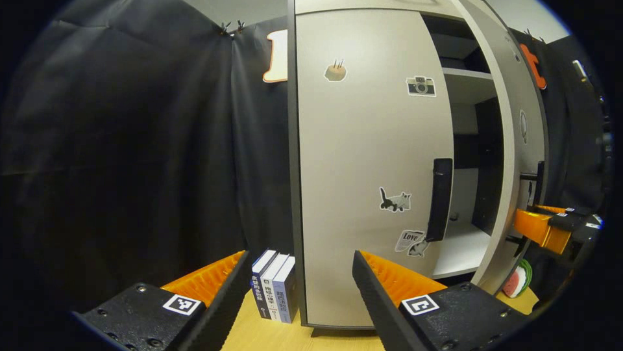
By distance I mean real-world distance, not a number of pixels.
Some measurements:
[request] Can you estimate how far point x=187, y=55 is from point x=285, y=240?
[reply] 93.1 cm
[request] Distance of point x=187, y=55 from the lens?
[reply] 50.3 cm
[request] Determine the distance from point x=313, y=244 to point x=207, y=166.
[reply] 54.9 cm
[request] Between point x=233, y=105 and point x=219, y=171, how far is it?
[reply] 33.4 cm
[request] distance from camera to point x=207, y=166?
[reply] 69.3 cm
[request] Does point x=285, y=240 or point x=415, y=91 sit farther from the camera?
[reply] Point x=285, y=240
